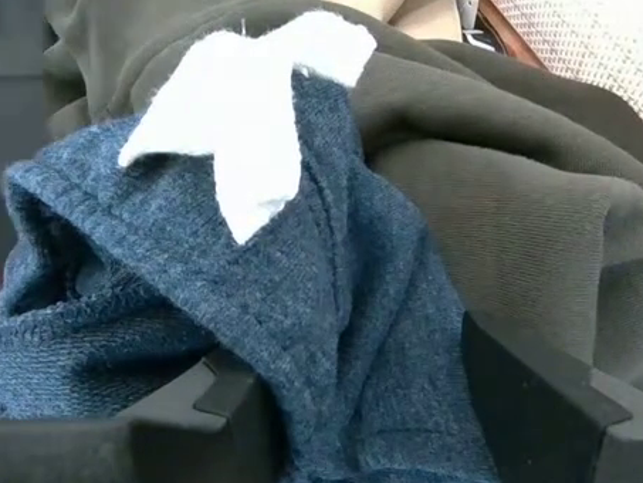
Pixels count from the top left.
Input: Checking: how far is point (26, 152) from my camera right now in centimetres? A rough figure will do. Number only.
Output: 14
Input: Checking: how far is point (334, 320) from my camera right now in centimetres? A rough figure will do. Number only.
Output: 9
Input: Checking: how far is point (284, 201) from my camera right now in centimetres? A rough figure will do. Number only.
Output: 9
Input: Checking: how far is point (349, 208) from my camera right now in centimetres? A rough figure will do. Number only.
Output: 11
